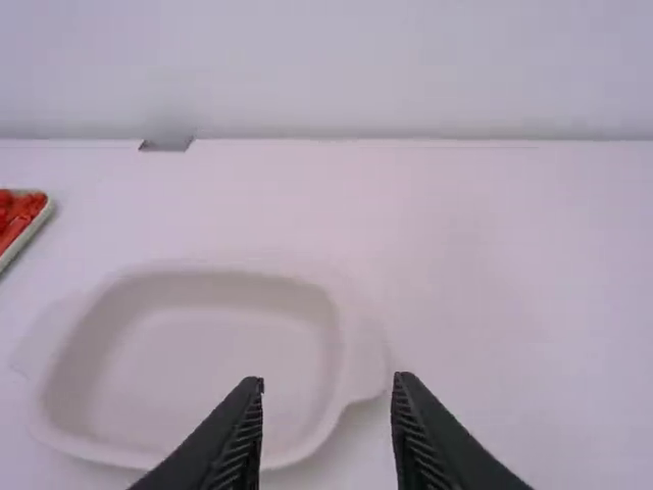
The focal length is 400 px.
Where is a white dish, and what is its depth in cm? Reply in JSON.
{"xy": [150, 351], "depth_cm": 29.7}
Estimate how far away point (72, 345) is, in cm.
26.6
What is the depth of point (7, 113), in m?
0.541
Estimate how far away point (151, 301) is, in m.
0.315
